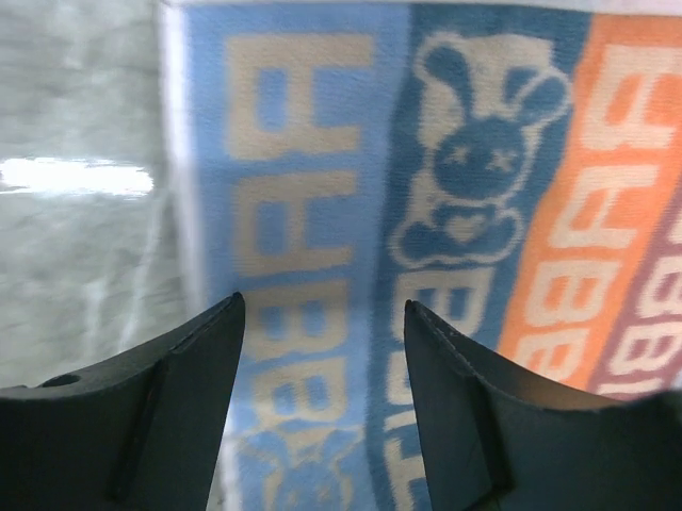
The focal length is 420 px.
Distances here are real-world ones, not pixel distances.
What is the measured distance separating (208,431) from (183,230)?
6.4cm

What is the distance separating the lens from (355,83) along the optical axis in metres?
0.13

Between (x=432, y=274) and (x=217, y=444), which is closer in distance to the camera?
(x=217, y=444)

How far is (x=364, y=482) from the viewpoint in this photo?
230 millimetres

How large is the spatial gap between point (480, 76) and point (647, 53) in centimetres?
6.1

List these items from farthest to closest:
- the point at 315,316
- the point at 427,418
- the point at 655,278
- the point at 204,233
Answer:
the point at 655,278 > the point at 315,316 > the point at 204,233 > the point at 427,418

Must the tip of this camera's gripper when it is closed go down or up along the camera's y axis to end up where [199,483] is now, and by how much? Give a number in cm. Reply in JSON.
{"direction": "down", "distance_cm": 4.1}

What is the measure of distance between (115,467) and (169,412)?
0.02 m

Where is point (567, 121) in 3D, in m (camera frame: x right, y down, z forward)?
(0.081, -0.049, 0.147)

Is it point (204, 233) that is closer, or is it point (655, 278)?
point (204, 233)

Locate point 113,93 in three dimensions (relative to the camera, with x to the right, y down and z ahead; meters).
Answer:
(-0.063, -0.046, 0.114)

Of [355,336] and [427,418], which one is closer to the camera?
[427,418]

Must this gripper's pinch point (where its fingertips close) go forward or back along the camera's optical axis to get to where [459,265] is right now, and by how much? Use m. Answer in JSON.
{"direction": "forward", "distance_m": 0.019}

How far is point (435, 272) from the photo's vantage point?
168 millimetres

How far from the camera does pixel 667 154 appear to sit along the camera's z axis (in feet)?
0.53

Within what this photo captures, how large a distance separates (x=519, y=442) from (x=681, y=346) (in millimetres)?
240

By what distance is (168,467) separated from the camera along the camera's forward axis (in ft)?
0.29

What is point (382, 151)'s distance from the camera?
139 mm

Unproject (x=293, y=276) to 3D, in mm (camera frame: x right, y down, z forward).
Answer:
(-17, 7, 155)

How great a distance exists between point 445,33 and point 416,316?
0.284ft

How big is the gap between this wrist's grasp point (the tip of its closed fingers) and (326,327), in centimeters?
2.3

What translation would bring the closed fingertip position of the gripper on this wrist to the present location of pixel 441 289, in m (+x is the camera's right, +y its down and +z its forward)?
(0.048, -0.005, 0.023)

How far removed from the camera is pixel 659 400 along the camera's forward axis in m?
0.04

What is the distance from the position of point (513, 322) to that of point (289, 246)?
0.363 ft

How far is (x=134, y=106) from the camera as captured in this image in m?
0.12

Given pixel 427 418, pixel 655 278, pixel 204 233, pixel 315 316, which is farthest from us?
pixel 655 278

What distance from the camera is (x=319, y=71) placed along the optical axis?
4.83 inches
